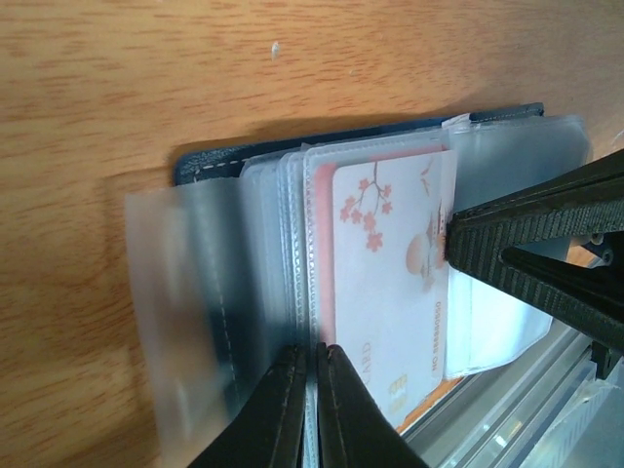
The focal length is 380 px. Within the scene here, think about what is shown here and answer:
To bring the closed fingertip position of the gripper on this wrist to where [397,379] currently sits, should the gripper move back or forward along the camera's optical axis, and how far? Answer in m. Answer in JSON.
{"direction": "forward", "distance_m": 0.022}

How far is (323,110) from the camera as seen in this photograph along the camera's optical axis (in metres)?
0.096

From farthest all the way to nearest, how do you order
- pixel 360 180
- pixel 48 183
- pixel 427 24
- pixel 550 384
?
pixel 550 384 → pixel 427 24 → pixel 360 180 → pixel 48 183

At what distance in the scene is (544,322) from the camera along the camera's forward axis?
0.154 meters

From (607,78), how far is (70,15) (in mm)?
264

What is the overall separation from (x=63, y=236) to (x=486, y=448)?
0.759ft

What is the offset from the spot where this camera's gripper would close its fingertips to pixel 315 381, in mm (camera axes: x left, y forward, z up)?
(-1, -3, -3)

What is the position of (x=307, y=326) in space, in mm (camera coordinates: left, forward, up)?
(0, 90, -22)

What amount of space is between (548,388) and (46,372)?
0.293 m

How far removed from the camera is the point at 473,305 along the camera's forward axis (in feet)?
0.447

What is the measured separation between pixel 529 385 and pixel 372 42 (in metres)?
0.230

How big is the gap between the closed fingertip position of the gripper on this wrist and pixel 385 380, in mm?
31

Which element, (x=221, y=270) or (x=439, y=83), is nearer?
(x=221, y=270)

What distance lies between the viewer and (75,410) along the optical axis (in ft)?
0.242

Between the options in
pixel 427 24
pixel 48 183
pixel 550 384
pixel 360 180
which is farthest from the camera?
pixel 550 384

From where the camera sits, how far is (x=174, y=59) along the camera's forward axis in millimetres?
72

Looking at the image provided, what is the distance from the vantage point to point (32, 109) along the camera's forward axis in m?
0.061

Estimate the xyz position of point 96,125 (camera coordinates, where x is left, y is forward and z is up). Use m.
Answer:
(0.037, 0.066, 0.019)

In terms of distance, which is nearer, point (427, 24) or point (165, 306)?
point (165, 306)

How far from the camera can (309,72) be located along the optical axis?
0.092 metres

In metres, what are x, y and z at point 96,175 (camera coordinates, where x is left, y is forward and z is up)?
(0.038, 0.068, 0.010)

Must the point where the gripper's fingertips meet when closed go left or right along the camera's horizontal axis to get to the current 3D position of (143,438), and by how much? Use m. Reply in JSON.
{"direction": "left", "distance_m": 0.037}

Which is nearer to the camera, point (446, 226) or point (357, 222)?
point (357, 222)

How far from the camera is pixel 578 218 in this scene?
0.100 m

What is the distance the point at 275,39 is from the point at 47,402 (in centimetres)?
8.6

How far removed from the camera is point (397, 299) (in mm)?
109

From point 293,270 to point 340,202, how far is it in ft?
0.062
